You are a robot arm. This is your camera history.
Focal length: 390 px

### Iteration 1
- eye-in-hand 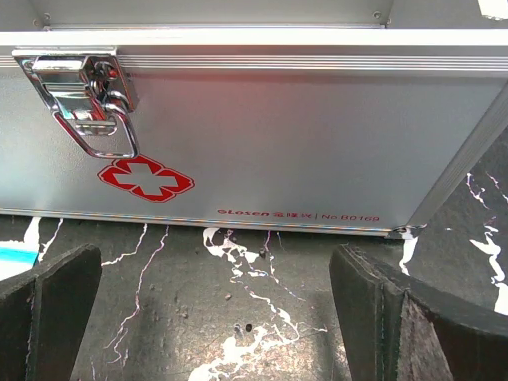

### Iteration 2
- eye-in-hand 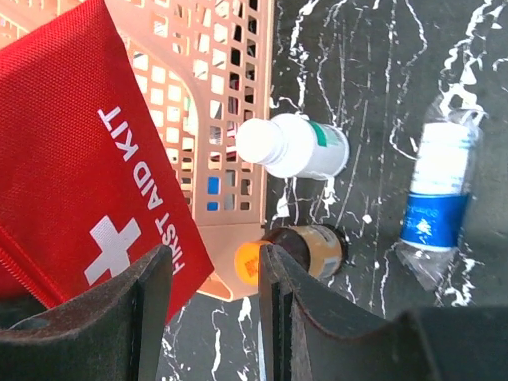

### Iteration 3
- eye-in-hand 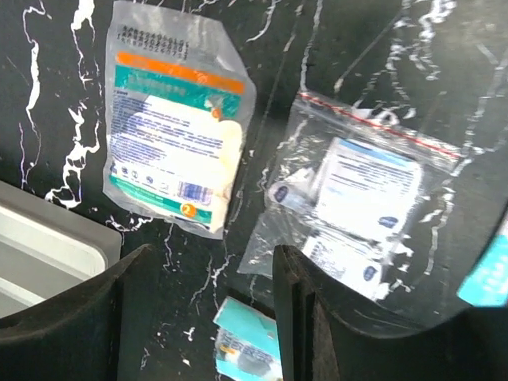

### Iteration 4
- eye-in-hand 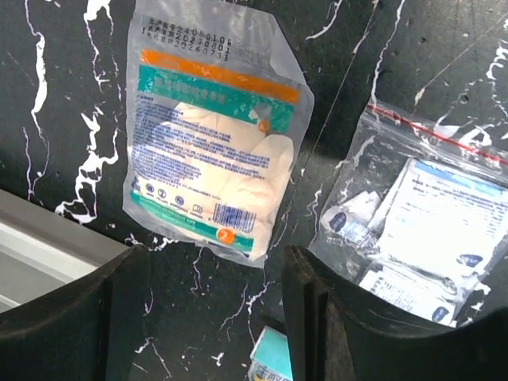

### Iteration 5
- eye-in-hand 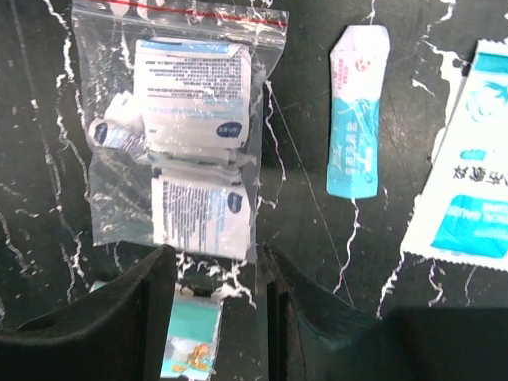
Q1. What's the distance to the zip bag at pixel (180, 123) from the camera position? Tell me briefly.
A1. About 182 millimetres.

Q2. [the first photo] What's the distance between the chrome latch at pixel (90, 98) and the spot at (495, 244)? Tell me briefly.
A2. They're about 193 millimetres apart.

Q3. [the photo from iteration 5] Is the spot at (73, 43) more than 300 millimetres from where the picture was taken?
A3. no

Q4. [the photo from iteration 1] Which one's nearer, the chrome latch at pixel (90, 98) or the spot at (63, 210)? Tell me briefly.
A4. The nearer one is the chrome latch at pixel (90, 98).

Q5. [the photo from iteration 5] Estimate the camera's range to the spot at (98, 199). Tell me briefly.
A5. It's about 208 millimetres away.

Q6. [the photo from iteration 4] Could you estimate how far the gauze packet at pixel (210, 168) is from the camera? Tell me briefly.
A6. Maybe 205 millimetres.

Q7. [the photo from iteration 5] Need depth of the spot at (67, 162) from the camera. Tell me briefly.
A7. Around 203 millimetres.

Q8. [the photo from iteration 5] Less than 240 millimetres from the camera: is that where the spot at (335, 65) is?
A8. yes

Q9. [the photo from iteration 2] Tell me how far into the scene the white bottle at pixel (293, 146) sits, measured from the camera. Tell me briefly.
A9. It's roughly 266 millimetres from the lens.

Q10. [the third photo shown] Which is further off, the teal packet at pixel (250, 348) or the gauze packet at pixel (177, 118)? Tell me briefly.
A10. The teal packet is the more distant one.

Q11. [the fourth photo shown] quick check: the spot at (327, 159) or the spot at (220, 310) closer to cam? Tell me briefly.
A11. The spot at (327, 159) is nearer the lens.

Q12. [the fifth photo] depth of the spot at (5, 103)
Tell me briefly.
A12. About 189 millimetres.

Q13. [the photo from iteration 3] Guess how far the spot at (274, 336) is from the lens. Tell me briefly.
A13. I'd estimate 271 millimetres.

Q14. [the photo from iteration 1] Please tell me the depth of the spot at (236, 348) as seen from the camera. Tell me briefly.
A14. Looks like 176 millimetres.

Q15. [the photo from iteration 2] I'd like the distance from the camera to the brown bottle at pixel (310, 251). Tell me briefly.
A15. The depth is 277 millimetres.

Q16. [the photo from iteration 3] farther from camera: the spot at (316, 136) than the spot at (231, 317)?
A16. no

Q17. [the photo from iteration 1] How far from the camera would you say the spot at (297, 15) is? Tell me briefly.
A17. Somewhere near 273 millimetres.

